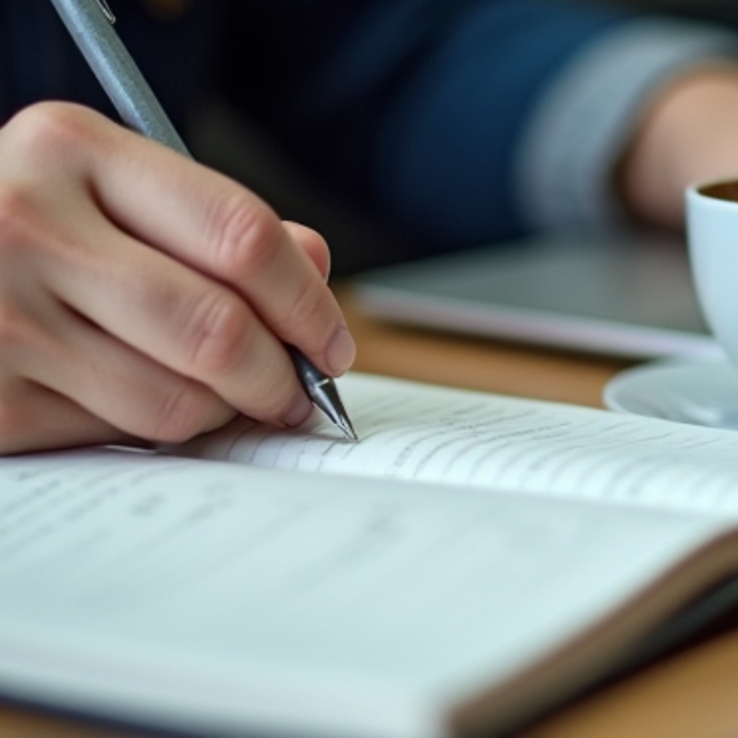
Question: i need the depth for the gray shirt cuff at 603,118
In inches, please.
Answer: 39.8 in.

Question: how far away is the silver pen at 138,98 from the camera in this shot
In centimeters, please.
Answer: That's 62.8 cm.

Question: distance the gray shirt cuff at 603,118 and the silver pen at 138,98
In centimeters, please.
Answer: I get 39.8 cm.

